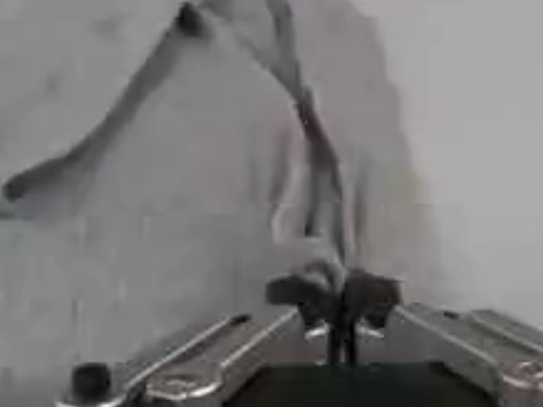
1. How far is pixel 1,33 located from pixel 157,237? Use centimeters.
about 15.0cm
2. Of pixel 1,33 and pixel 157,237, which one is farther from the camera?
pixel 1,33
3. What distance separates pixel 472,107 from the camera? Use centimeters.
about 31.8cm
